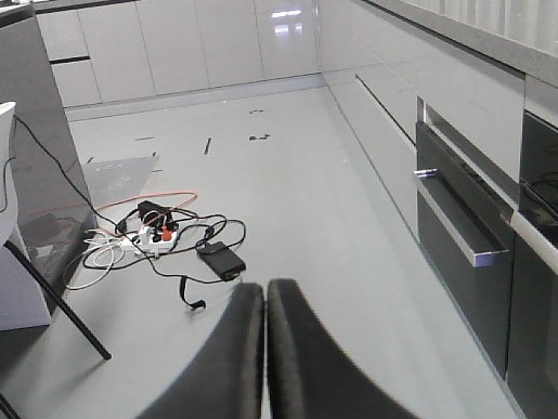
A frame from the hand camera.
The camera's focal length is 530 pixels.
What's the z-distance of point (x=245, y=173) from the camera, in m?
Approximately 2.592 m.
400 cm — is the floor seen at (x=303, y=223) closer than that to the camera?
Yes.
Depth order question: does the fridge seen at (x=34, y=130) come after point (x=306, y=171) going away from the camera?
No.
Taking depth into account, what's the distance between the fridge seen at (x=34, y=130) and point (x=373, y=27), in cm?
Looks like 119.6 cm.
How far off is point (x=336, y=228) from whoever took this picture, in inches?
About 79.3 in from the camera.
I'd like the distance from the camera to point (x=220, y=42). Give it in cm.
It's roughly 361.7 cm from the lens.
